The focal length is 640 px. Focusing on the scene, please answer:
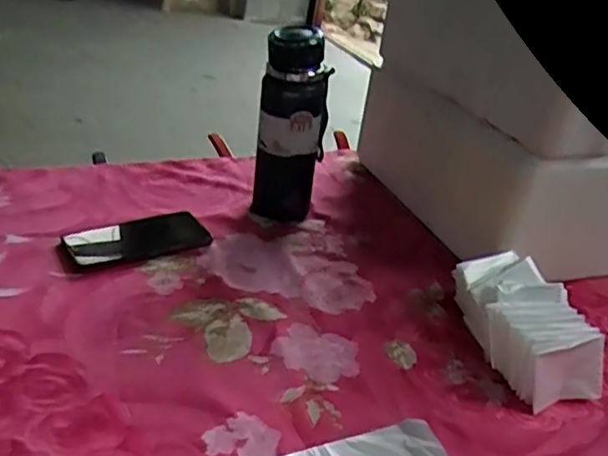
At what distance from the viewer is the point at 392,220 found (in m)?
0.87

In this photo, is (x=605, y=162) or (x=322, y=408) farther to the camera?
(x=605, y=162)

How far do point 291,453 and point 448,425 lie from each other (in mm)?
143

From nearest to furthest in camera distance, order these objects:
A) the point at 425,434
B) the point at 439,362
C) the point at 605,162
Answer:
the point at 425,434
the point at 439,362
the point at 605,162

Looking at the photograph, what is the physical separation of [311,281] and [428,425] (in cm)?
23.1

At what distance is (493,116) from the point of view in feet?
2.45

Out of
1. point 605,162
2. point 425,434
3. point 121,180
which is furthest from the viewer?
point 121,180

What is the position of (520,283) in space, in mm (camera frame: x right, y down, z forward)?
(227, 58, 669)

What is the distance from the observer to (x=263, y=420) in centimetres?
55.0

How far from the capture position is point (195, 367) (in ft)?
1.93

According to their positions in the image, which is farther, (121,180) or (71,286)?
(121,180)

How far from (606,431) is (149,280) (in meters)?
0.48

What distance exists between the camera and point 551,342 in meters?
0.59

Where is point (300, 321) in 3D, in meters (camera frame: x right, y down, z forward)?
(-0.004, 0.097, 0.662)

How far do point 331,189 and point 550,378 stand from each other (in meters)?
0.41

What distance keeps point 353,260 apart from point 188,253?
0.645ft

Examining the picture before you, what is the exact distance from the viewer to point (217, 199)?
835 millimetres

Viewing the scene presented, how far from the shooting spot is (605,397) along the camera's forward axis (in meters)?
0.62

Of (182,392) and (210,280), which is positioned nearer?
(182,392)

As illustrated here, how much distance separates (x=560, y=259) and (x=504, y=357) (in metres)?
0.21

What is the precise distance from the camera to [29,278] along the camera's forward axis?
2.190ft

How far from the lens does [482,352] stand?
65.2cm

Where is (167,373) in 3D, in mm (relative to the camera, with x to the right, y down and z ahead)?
(-123, 132, 577)
